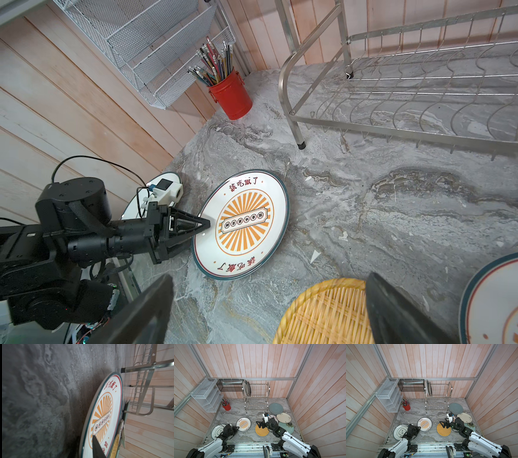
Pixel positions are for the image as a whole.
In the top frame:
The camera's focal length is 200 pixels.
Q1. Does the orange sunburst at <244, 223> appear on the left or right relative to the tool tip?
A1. Left.

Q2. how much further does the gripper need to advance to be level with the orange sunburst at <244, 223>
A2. About 8.9 in.

